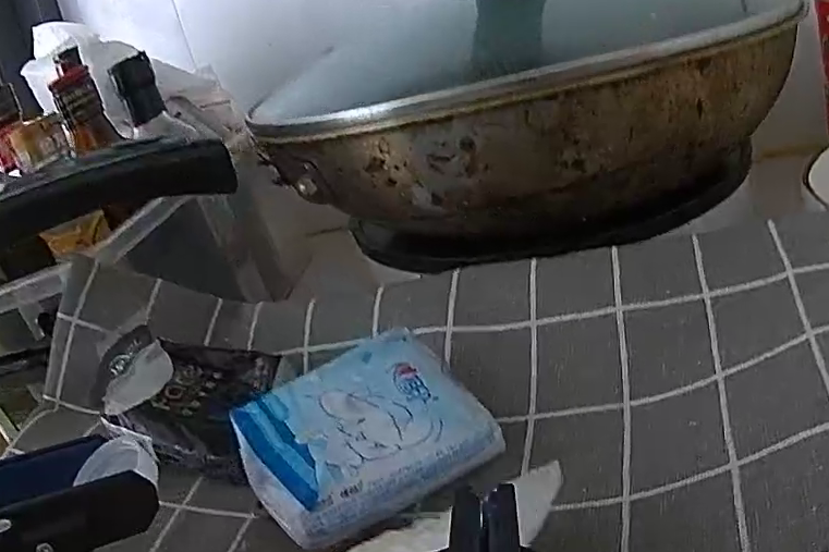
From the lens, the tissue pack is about 0.196 metres away.
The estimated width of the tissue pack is 0.074 metres.
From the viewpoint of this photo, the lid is 0.175 metres away.
